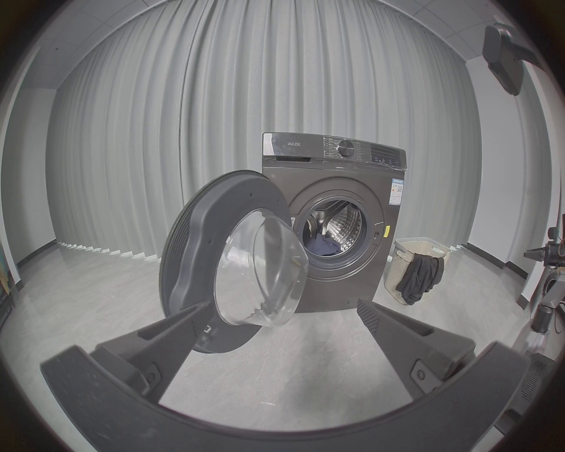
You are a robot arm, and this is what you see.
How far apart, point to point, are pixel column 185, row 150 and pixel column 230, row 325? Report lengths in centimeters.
110.9 cm
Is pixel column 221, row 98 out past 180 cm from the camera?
no
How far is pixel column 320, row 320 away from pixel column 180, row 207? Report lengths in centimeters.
120.4 cm
